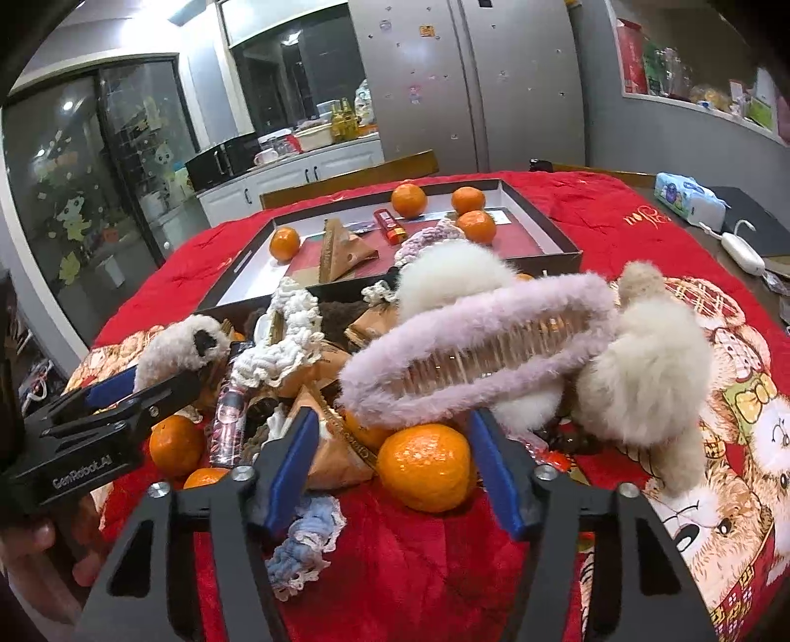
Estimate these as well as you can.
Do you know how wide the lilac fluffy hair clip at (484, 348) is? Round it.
Probably around 4 centimeters.
